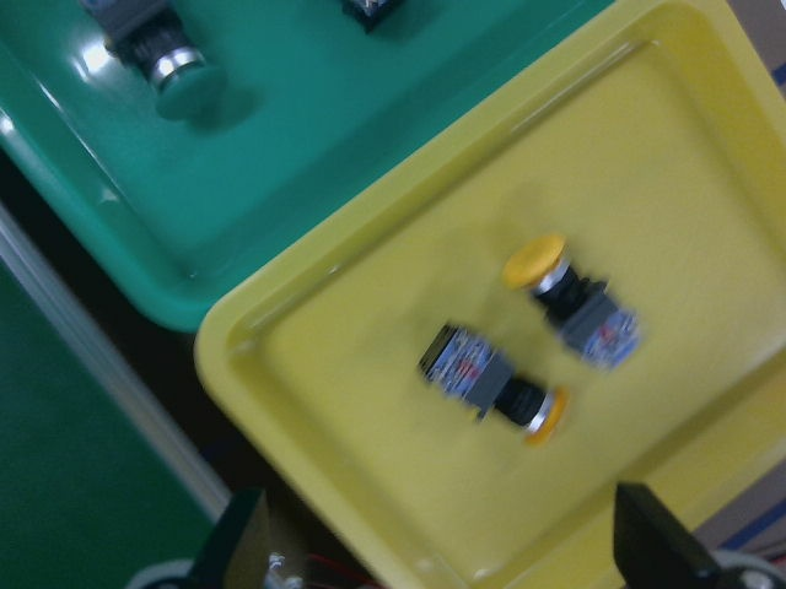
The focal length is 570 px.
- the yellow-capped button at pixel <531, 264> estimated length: 1.6 in
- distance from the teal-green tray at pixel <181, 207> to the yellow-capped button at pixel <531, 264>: 7.4 in
